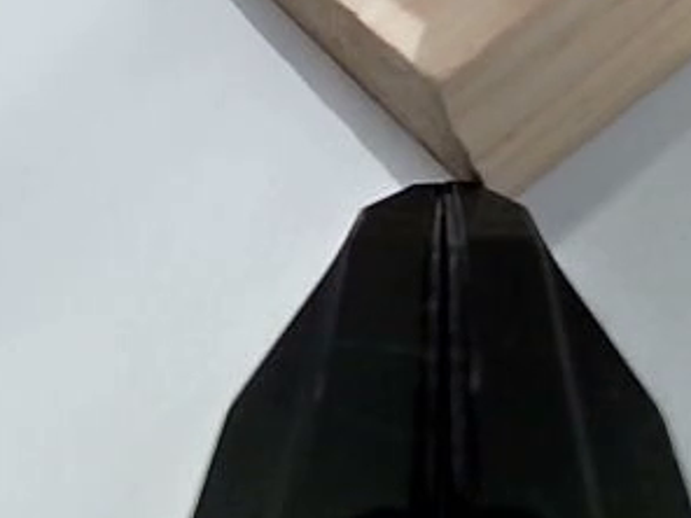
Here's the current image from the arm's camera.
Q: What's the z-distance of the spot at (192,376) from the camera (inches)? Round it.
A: 4
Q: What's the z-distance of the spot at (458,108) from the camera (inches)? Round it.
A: 3
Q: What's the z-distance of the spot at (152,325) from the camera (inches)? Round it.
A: 4
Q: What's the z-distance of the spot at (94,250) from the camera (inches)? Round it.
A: 5
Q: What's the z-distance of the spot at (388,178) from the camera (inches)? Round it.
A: 4
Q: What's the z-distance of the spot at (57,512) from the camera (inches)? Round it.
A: 4
